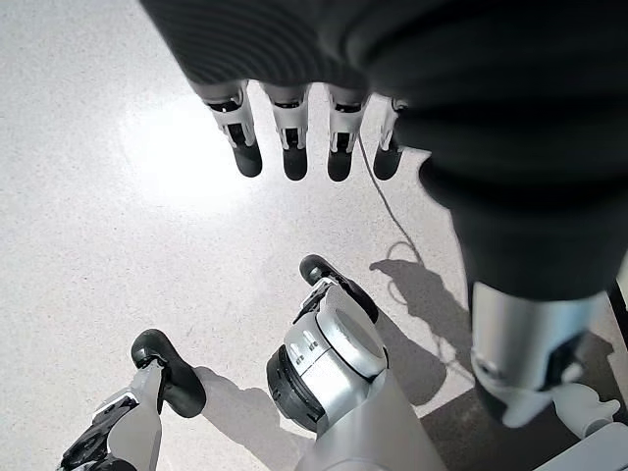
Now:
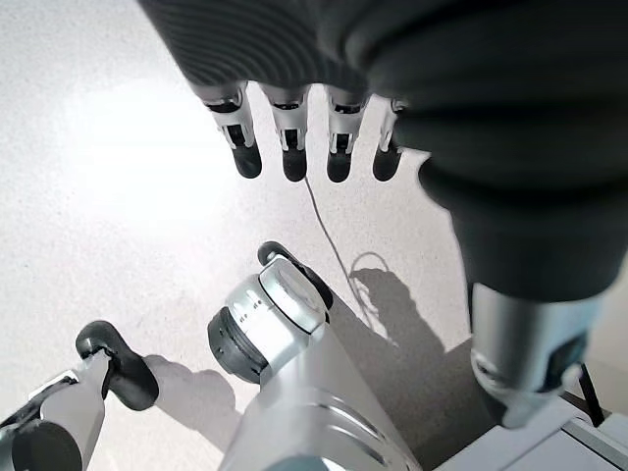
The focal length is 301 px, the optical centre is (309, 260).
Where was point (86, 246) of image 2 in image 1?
[140, 260]
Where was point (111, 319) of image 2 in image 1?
[163, 328]
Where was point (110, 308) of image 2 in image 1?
[162, 319]
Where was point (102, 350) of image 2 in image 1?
[155, 360]
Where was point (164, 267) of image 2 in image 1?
[211, 279]
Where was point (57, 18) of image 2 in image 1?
[109, 38]
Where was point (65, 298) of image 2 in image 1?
[121, 309]
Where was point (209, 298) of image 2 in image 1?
[254, 310]
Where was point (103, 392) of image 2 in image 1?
[158, 405]
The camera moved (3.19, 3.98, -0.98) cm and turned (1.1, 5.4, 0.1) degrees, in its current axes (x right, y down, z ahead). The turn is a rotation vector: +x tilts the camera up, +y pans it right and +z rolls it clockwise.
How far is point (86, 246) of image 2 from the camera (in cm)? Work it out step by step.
Same point in image 1: (140, 260)
Lens distortion: small
Without the rotation = (140, 260) rotated by (-1.1, -5.4, -0.1) degrees = (100, 266)
Shift in y = 266 - 246 = 20 px
Pixels from centre = 266 - 260 = 6 px
Depth = (focal length * move down - pixels from centre * move ahead) / shift = (301 * 3.98 - 6 * (-0.98)) / 20 = (1197.98 - (-5.88)) / 20 = 1203.86 / 20 = 60.2 cm
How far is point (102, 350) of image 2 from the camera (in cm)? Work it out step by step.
Same point in image 1: (155, 360)
Lens distortion: small
Without the rotation = (155, 360) rotated by (-1.1, -5.4, -0.1) degrees = (116, 373)
Shift in y = 373 - 350 = 23 px
Pixels from centre = 373 - 260 = 113 px
Depth = (focal length * move down - pixels from centre * move ahead) / shift = (301 * 3.98 - 113 * (-0.98)) / 23 = (1197.98 - (-110.74)) / 23 = 1308.72 / 23 = 56.9 cm
